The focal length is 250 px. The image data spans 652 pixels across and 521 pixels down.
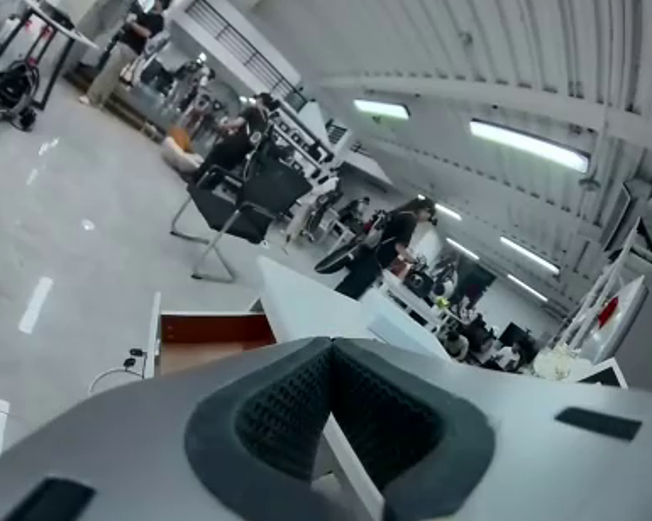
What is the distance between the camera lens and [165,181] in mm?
2548

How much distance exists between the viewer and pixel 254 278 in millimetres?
2365

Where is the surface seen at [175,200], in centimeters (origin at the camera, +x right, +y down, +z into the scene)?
(-156.3, -57.7, 238.4)

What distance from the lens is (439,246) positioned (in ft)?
18.688

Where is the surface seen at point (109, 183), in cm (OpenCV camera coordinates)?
(-174.2, -54.5, 163.5)

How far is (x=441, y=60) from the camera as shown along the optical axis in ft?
6.903

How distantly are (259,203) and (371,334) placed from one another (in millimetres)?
1432

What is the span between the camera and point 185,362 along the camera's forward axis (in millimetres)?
588

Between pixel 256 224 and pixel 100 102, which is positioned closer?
pixel 256 224

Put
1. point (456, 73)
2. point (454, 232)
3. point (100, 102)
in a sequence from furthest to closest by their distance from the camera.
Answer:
point (454, 232) > point (100, 102) > point (456, 73)

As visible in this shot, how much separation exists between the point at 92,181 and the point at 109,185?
0.525 feet

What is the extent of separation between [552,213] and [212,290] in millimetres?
4445

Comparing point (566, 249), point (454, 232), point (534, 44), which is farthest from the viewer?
point (454, 232)

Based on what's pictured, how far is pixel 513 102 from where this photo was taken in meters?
1.775

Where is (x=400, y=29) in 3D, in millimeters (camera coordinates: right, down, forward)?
(826, -2473, 2034)

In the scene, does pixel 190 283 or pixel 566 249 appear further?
pixel 566 249

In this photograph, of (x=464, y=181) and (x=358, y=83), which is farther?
(x=464, y=181)

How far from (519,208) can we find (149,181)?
17.336ft

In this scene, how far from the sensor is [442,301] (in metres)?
2.007

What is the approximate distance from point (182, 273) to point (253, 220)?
63.3 centimetres

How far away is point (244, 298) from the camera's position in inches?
76.91

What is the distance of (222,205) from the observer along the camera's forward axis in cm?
182.3

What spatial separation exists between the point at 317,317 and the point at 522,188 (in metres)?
4.106
